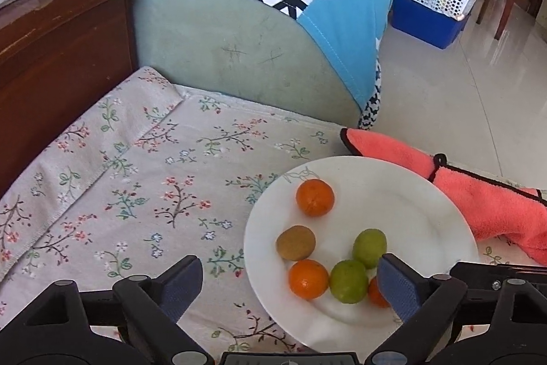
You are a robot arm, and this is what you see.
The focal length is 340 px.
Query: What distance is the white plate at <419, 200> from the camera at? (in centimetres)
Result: around 32.1 cm
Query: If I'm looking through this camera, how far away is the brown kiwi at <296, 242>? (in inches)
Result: around 10.2 in
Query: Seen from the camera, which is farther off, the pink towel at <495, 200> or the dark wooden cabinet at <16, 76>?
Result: the pink towel
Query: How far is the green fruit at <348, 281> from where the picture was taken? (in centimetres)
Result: around 23.9 cm
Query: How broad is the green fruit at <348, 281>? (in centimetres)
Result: around 3.0 cm
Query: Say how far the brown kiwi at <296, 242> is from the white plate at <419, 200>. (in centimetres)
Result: around 13.9 cm
